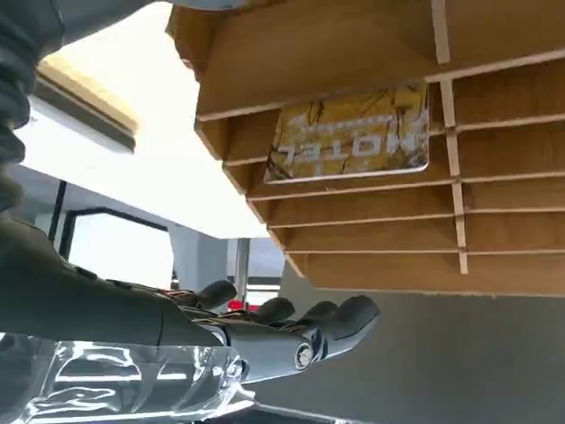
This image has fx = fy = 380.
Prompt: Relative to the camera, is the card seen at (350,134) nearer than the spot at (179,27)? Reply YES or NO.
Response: YES

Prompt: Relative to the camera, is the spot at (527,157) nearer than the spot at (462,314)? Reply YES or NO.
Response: YES

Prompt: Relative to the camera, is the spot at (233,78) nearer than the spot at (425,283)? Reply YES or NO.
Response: YES

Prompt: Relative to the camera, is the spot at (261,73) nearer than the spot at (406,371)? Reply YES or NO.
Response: YES

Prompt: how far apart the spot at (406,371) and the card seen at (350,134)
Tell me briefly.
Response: Best guess: 26.2 centimetres.

